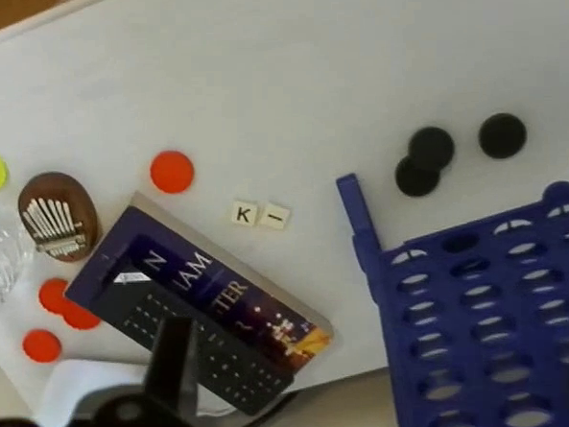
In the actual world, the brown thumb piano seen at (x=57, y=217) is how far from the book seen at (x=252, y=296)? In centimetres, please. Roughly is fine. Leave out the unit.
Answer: 16
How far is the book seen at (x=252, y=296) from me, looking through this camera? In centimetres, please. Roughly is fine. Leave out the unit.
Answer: 54
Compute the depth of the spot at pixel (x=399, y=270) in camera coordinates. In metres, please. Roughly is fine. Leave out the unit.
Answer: 0.48
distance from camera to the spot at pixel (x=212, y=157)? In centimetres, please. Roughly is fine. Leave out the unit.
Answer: 52
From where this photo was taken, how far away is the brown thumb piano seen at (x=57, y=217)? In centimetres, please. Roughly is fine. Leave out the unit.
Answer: 52
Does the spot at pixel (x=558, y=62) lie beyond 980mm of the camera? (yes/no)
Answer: No.
